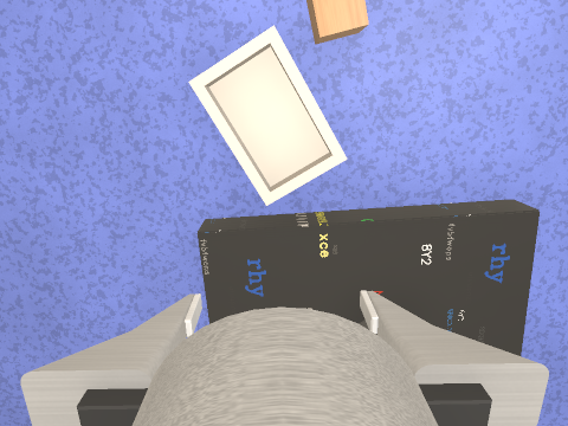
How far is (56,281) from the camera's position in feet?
1.060

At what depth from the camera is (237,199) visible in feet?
1.002

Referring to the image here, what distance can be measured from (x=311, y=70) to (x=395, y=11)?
0.229 feet

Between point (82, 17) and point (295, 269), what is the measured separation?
238 mm

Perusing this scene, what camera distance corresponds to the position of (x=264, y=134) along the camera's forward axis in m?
0.288

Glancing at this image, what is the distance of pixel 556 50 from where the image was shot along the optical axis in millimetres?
278

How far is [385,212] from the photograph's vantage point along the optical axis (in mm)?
296

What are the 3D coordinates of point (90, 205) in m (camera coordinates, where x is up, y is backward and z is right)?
(0.006, -0.305, -0.158)

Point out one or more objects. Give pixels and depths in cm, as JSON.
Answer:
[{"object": "book", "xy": [385, 255], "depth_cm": 28.5}, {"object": "cube", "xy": [336, 18], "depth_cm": 24.1}, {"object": "tray", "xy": [269, 116], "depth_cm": 28.5}]

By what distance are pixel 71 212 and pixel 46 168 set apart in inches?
1.53

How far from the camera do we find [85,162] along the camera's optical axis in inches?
11.61

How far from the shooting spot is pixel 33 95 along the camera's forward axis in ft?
0.919

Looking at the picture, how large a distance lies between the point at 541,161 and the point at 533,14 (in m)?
0.106

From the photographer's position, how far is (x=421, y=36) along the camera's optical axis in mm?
274

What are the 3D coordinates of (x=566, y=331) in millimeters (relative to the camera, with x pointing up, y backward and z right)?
(-106, -344, 250)
